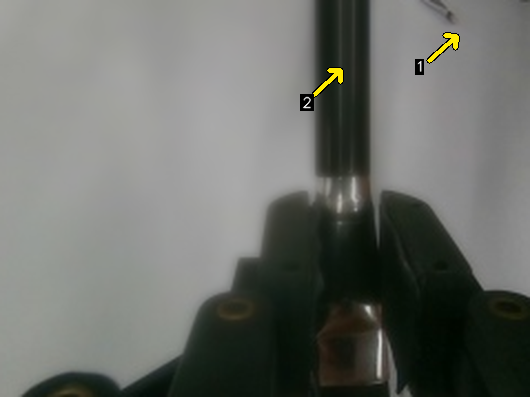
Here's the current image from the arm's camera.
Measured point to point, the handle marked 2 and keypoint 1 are one hundred ninety-five millimetres apart.
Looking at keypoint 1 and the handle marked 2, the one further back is keypoint 1.
